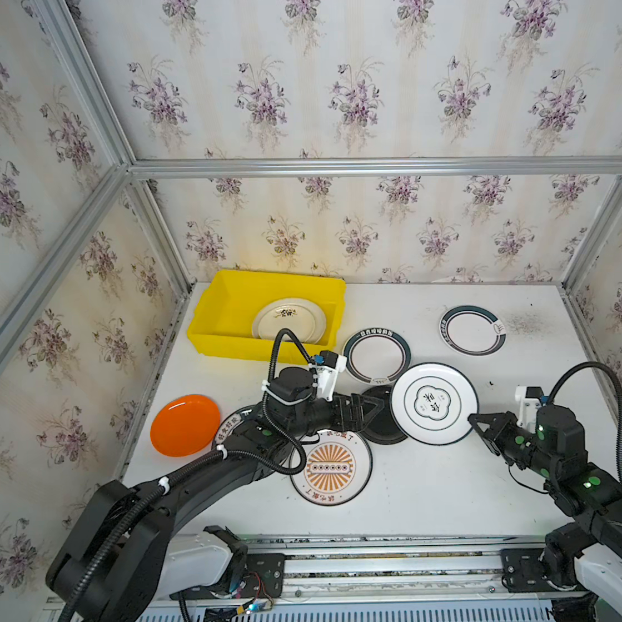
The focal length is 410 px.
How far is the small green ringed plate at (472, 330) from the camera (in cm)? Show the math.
Actual span ≈ 18.7 cm
Opposite edges: (438, 330), (506, 330)
Span in pixels = 506 - 438 = 68 px
Depth = focal length · actual span / span in pixels = 410 · 18.7 / 68 = 112.8 cm
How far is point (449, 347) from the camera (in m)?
1.07
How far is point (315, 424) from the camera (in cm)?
70.8
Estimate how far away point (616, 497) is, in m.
0.57
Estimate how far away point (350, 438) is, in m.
0.91
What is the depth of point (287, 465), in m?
0.86
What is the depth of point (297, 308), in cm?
114.4
